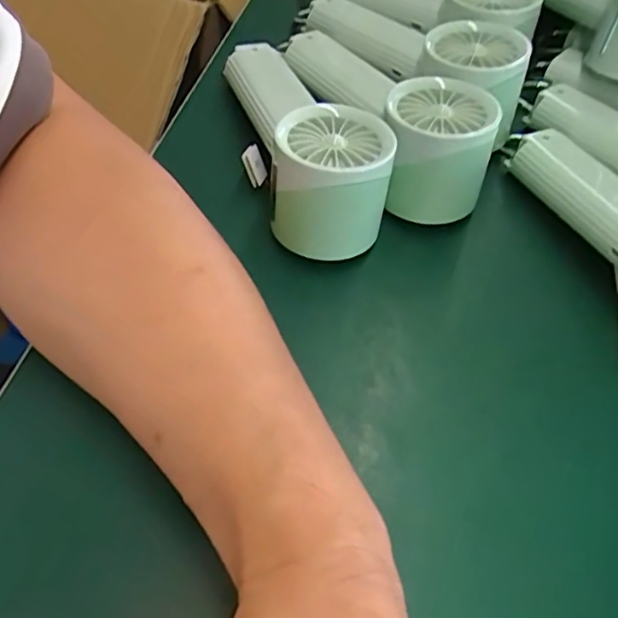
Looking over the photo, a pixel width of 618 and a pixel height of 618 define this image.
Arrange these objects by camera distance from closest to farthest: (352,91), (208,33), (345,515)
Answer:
(345,515) < (352,91) < (208,33)

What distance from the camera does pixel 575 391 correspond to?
31.7cm

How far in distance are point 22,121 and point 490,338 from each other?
0.250 meters

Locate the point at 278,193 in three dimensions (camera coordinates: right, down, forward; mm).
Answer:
(-16, -60, 316)

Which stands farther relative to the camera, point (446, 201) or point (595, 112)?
point (595, 112)

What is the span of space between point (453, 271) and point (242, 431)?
17.9cm

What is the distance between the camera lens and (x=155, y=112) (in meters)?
0.513

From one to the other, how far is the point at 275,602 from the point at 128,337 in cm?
11.3

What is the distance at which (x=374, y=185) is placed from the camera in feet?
0.997

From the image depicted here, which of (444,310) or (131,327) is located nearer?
(131,327)

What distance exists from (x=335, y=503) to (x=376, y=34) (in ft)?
1.113

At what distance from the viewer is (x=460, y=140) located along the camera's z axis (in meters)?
0.312

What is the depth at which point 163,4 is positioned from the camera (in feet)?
1.741

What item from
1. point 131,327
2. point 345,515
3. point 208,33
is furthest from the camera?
point 208,33

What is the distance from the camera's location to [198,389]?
216 millimetres

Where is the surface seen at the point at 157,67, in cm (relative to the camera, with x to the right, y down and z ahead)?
(-13.2, -21.0, 53.0)

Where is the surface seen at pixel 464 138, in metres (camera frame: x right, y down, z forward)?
(0.079, -0.087, 0.311)

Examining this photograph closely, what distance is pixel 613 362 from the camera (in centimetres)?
32.6

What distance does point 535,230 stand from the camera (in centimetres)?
36.1

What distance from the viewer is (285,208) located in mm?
318

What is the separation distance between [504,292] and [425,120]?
10.3cm

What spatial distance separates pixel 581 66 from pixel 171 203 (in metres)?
0.298

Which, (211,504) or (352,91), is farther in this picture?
(352,91)
